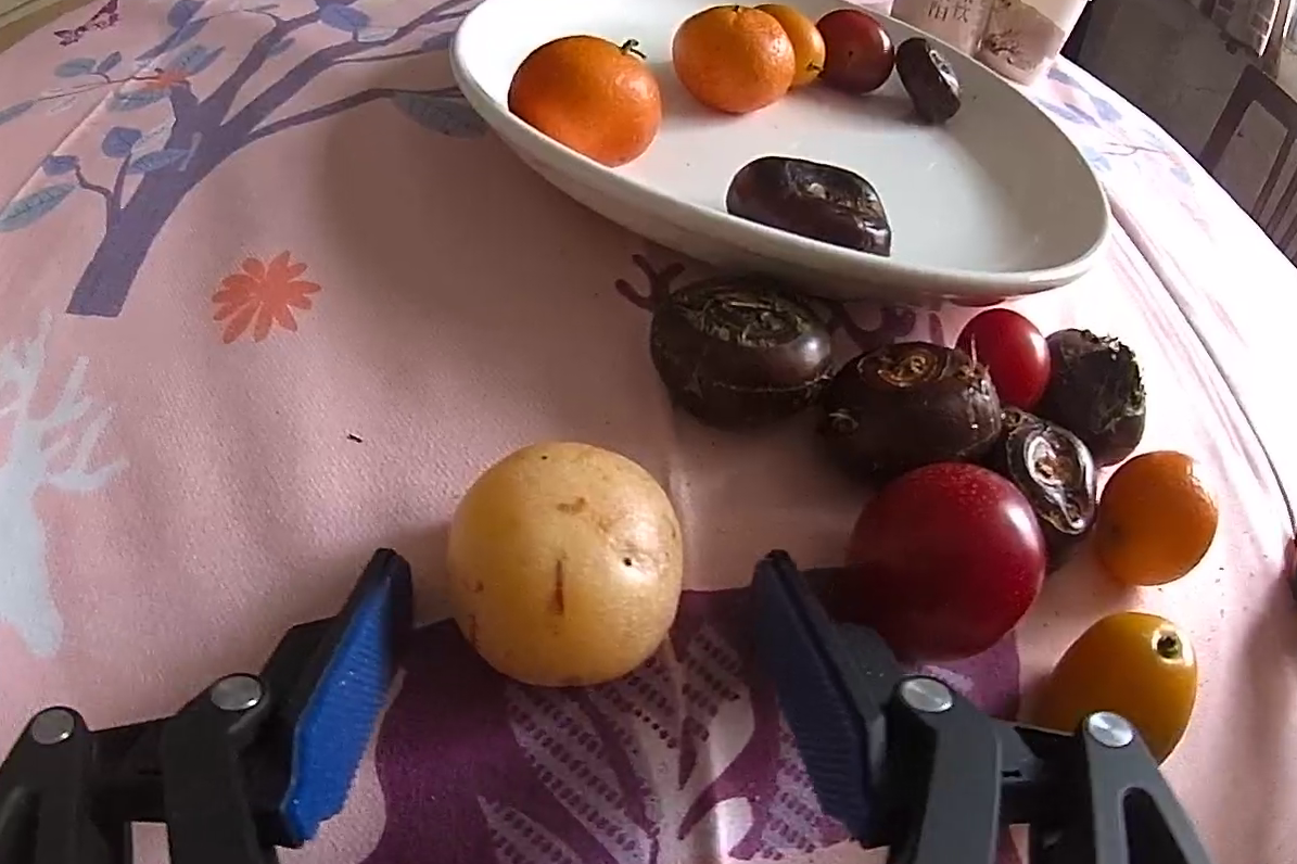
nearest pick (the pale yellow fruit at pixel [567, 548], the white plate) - the pale yellow fruit
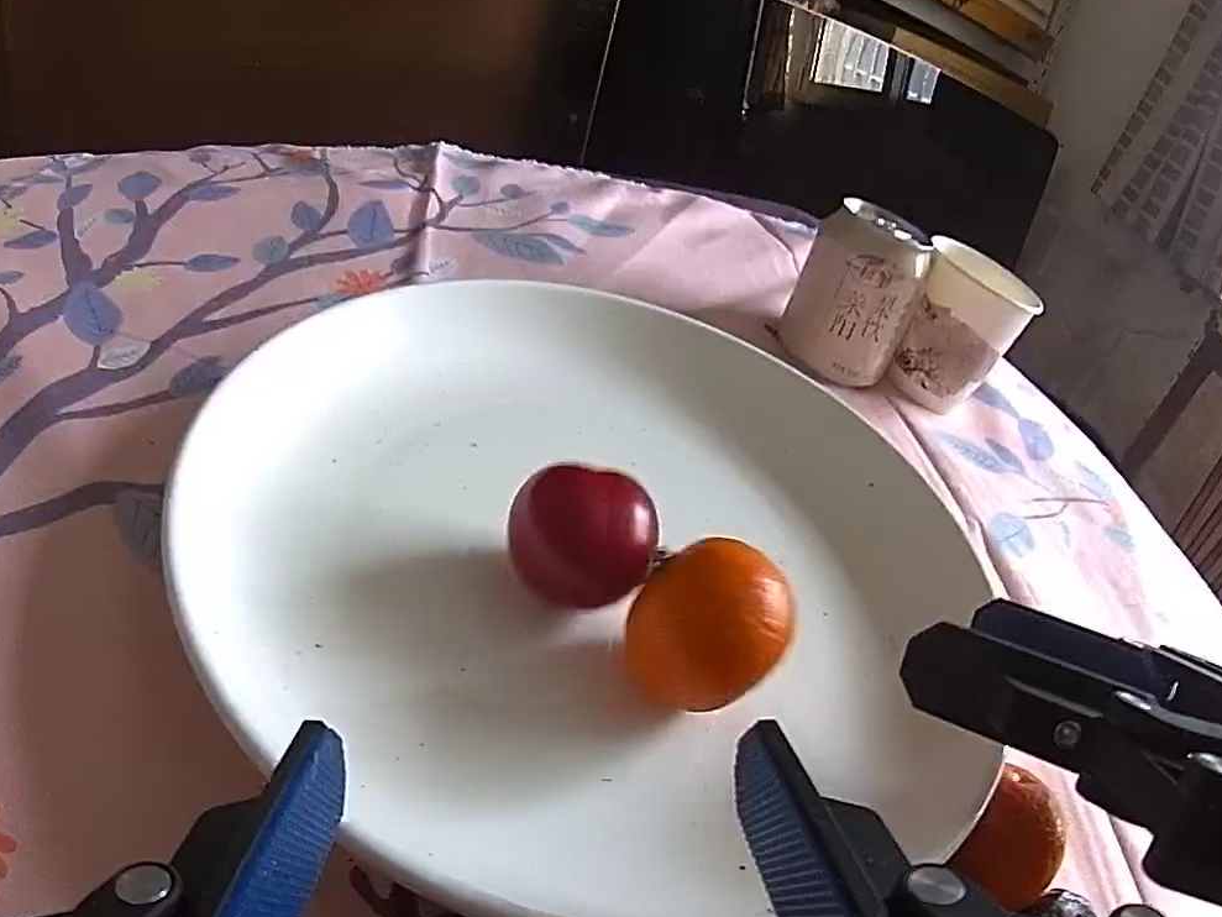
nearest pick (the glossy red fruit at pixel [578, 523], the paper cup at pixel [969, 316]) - the glossy red fruit
